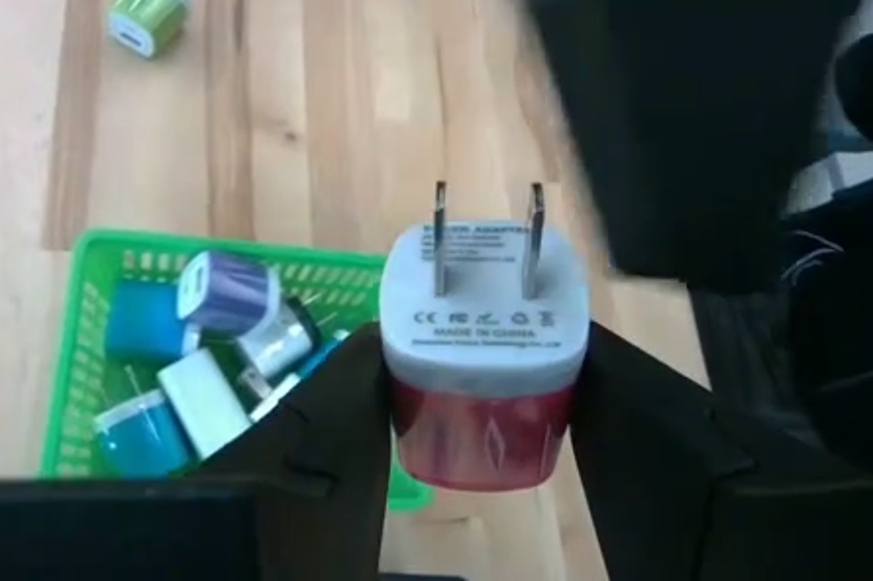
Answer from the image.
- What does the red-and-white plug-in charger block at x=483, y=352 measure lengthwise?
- About 41 mm.
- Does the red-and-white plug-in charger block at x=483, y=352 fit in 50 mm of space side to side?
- Yes.
